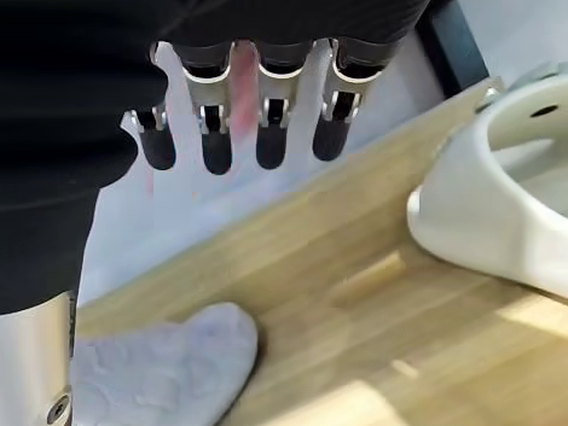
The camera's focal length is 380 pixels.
How far from the camera would you say the point at <225, 282> is? Tell me briefly.
Answer: Somewhere near 307 mm.
So how far away from us is the point at <405, 409> in this picture? Tell me briefly.
Answer: 150 mm, roughly.
Estimate, in the real 3D scene, the distance from the point at <566, 395> to the point at <38, 214>. Tell me briefly.
Answer: Around 157 mm, point to point.
Camera-to-point at <38, 214> range? Tell me briefly.
Answer: It's 59 mm away.
Quick one: depth of the point at <25, 338>? Tell me briefly.
Answer: 70 mm, roughly.
